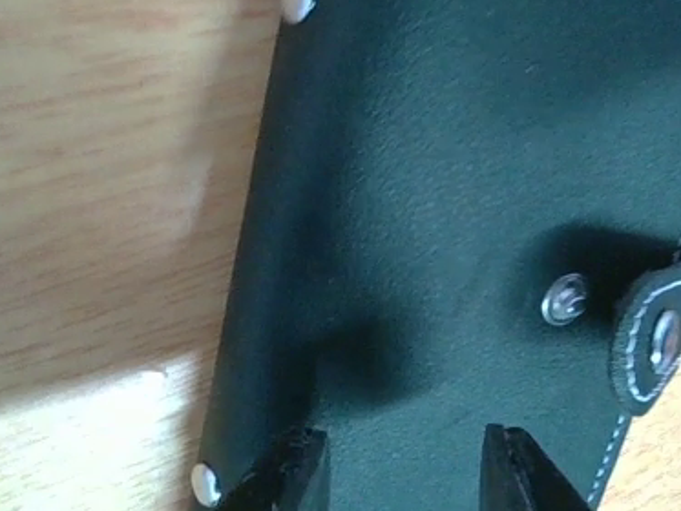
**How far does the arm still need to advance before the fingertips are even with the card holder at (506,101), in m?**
Approx. 0.024 metres.

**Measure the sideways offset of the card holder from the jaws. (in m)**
Estimate: 0.013 metres right.

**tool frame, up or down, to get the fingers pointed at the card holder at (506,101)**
You'd move up.

